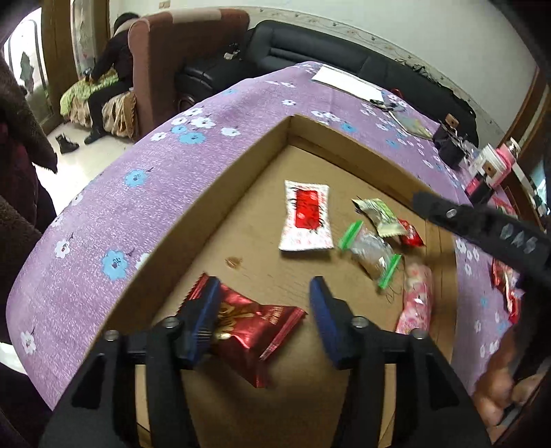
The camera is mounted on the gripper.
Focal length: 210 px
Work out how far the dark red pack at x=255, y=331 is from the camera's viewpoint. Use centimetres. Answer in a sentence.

From the viewpoint of this photo, the dark red pack at x=255, y=331 is 9.6 cm away.

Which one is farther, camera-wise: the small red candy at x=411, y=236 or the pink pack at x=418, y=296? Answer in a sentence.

Measured from the camera, the farther of the small red candy at x=411, y=236 and the pink pack at x=418, y=296 is the small red candy.

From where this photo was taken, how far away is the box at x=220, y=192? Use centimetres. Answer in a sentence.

The box at x=220, y=192 lies at roughly 14.1 cm from the camera.

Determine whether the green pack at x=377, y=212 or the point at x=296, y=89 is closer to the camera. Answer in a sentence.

In this photo, of the green pack at x=377, y=212 and the point at x=296, y=89, the one closer to the camera is the green pack at x=377, y=212.

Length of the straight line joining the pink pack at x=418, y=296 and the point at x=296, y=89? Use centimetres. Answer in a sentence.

As the crow flies, the pink pack at x=418, y=296 to the point at x=296, y=89 is 36.2 cm.

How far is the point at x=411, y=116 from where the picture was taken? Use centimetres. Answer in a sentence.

In this image, the depth of the point at x=411, y=116 is roughly 38.5 cm.

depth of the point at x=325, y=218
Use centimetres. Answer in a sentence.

In camera coordinates, the point at x=325, y=218 has a depth of 15.1 cm.

